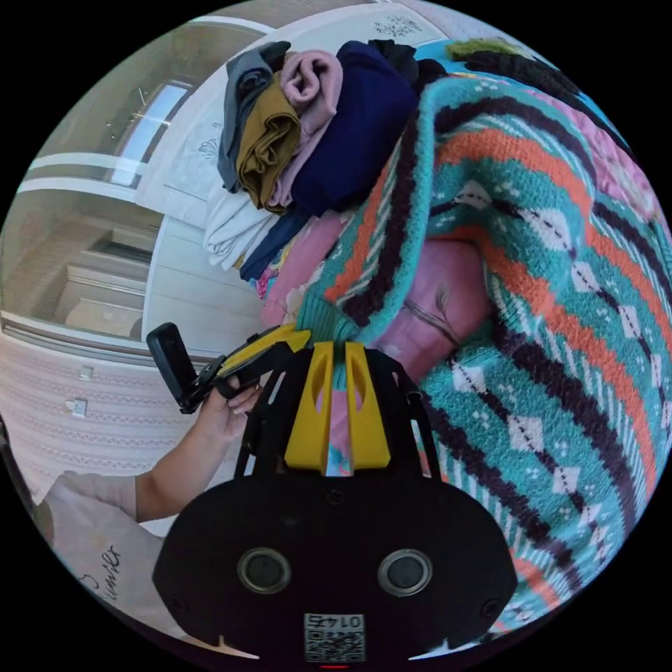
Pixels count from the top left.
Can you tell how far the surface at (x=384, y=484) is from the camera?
around 4.7 centimeters
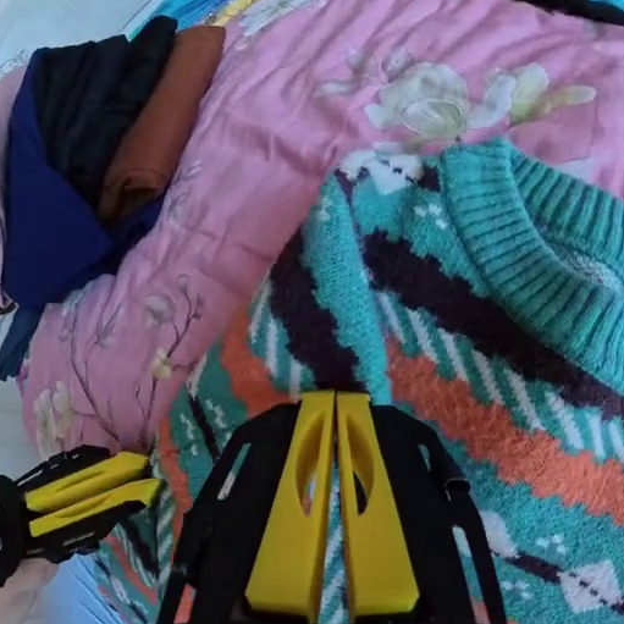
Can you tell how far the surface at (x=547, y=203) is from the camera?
around 13.2 centimeters
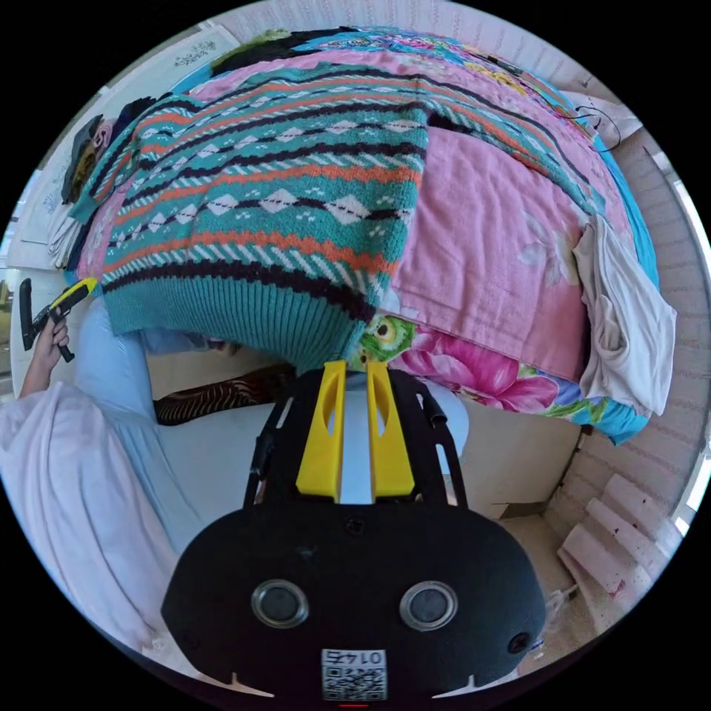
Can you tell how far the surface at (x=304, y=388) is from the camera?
around 9.7 centimeters
